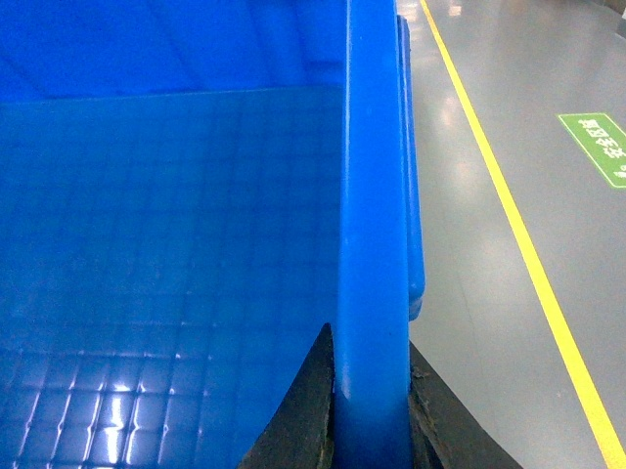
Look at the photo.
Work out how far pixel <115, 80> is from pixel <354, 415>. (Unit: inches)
13.1 inches
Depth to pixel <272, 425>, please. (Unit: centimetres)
6.8 centimetres
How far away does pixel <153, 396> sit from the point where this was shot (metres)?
0.237 metres
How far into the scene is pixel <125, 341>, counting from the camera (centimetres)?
25.2 centimetres
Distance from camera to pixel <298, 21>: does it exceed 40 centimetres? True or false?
false
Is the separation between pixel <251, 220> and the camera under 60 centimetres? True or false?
true
